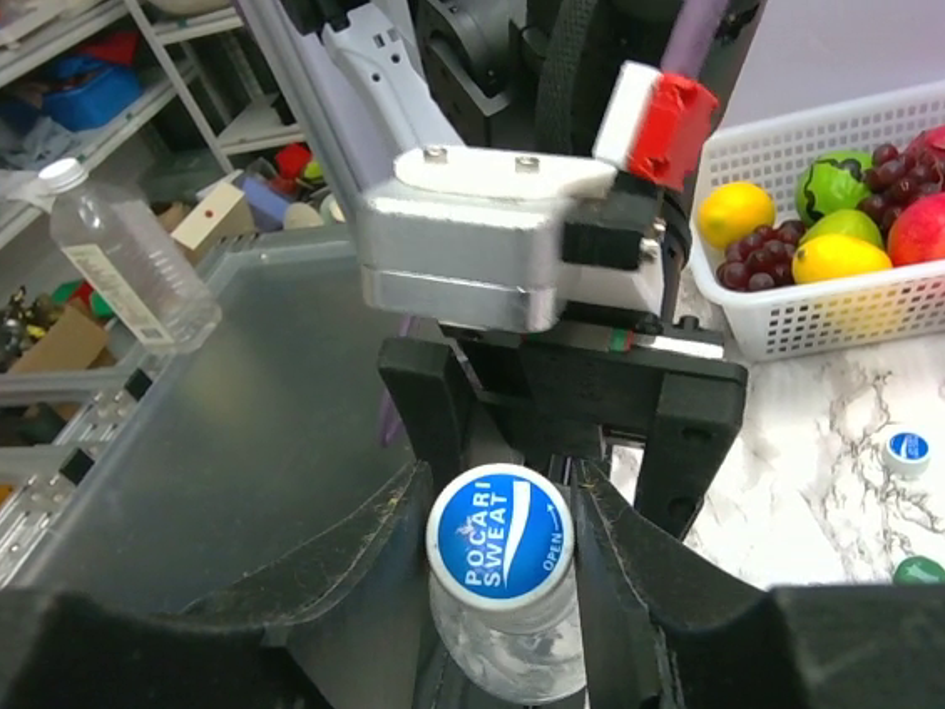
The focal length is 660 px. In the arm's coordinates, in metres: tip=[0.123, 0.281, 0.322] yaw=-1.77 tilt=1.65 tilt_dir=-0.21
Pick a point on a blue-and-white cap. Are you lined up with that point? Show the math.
Blue-and-white cap: at (499, 525)
Going straight down, the gripper lands: below the image
Error right in the image ~ 0.004 m
Error up in the image ~ -0.023 m, ignoring height (the point only appears above the landing spot because of the viewpoint)
Image right, in the arm's axes = (cos(yaw), sin(yaw)) = (cos(-1.77), sin(-1.77)) = (-0.198, -0.980)
Image up, in the arm's axes = (-sin(yaw), cos(yaw)) = (0.980, -0.198)
Move = error right * image right + error up * image up = 0.004 * (-0.198, -0.980) + (-0.023) * (0.980, -0.198) = (-0.023, 0.001) m
Goal = tip + move = (0.123, 0.281) + (-0.023, 0.001) = (0.100, 0.282) m
Length of the move = sqrt((-0.023)**2 + 0.001**2) = 0.023 m
Lined up (within 0.02 m)? 0.023 >= 0.02, so no
